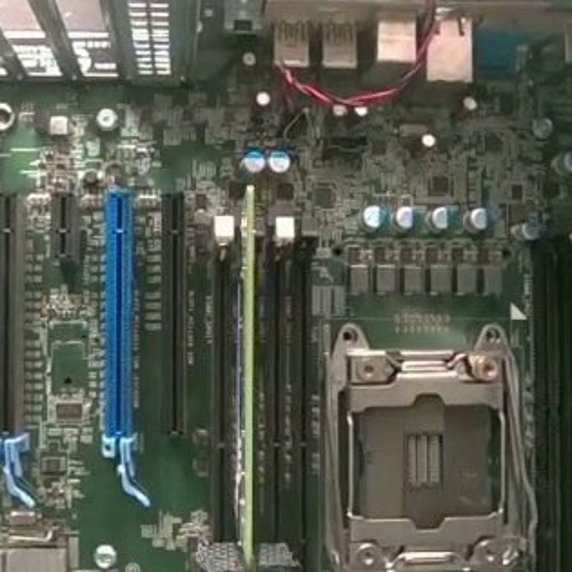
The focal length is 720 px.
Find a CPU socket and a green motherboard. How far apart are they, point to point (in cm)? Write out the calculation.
CPU socket: at (420, 422), depth ≈ 27.3 cm
Green motherboard: at (278, 227), depth ≈ 25.8 cm
Gap across the image ≈ 9.1 cm
Depth gap = 27.3 − 25.8 = 1.5 cm
Straight-line distance = √(gap across the image² + depth gap²) = √(9.1² + 1.5²) = 9.2 cm
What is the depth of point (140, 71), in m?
0.260
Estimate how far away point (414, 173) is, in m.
0.280
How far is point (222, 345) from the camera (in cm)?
27.2
